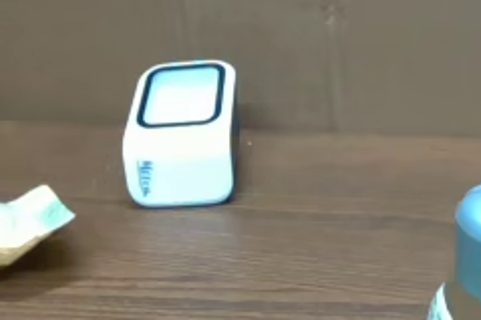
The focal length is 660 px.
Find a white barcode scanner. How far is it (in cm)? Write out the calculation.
Location: (184, 129)
Edge pixels: (125, 133), (236, 133)
Size in the image = 236 − 125 = 111 px
True size ≈ 9.2 cm
Distance = focal length × true size / size in the image = 660 × 9.2 / 111 = 54.7 cm
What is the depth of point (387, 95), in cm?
61.7
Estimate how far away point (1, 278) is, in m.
0.473
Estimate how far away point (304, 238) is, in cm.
47.8
